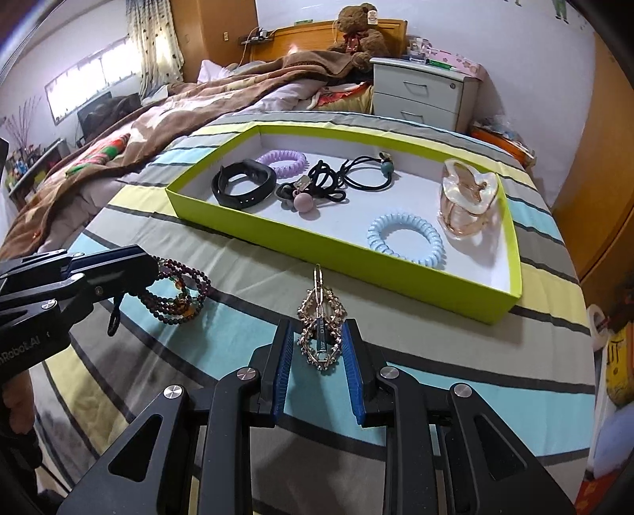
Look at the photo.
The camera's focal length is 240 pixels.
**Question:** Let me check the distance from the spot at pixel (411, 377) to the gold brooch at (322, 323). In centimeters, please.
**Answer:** 6.5 centimetres

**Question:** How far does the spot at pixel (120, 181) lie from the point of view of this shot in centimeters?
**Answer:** 42.7 centimetres

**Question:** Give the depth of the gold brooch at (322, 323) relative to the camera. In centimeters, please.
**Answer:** 13.0 centimetres

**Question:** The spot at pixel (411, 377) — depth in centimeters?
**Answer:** 7.4 centimetres

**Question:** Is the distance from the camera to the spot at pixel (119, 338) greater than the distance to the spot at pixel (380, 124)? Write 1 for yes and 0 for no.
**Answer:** 0

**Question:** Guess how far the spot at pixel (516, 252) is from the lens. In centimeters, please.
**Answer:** 11.5 centimetres

